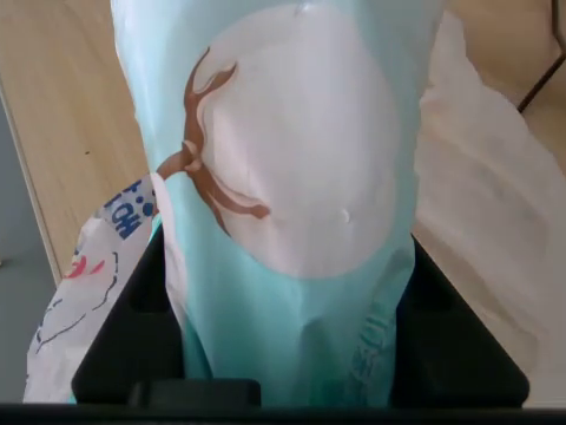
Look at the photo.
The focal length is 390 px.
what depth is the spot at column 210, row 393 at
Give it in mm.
Approximately 61 mm.
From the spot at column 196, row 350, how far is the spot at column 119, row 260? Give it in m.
Approximately 0.152 m.
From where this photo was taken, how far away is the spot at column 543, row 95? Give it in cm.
Approximately 33.5 cm.
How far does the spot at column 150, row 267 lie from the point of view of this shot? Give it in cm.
Approximately 8.9 cm.
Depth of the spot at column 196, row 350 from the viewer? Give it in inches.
Approximately 2.9 in.
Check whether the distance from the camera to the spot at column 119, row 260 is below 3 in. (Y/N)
N.
